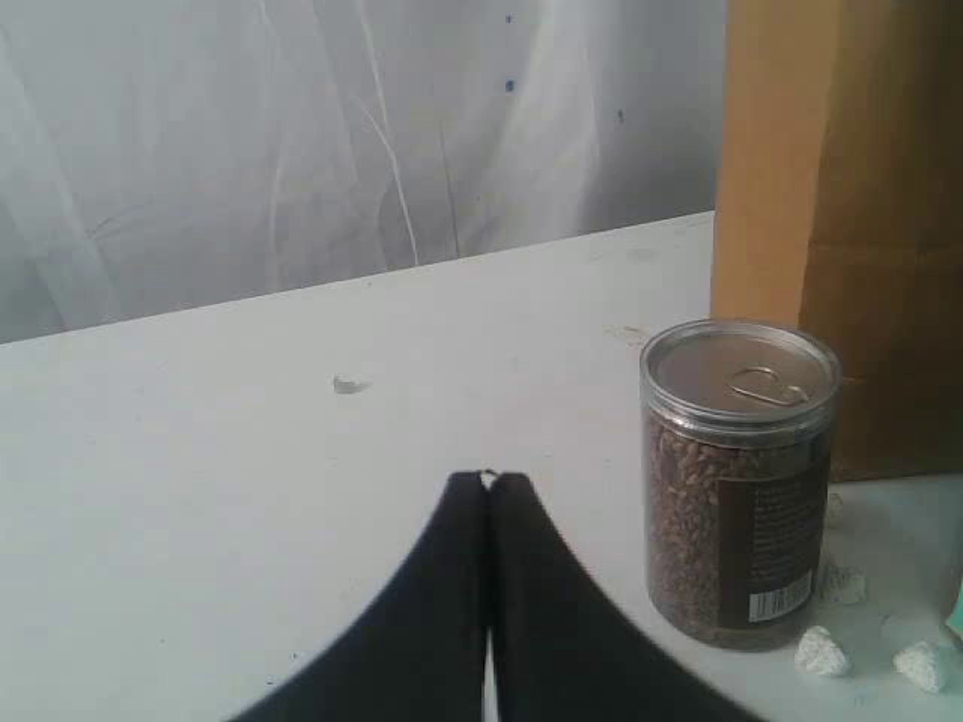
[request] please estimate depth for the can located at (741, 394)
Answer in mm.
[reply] 269
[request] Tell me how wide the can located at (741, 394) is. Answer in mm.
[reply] 67
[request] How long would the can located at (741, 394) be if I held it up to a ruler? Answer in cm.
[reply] 13.1
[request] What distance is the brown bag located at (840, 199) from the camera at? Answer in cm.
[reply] 30.0
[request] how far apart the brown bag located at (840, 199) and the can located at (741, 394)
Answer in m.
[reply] 0.096
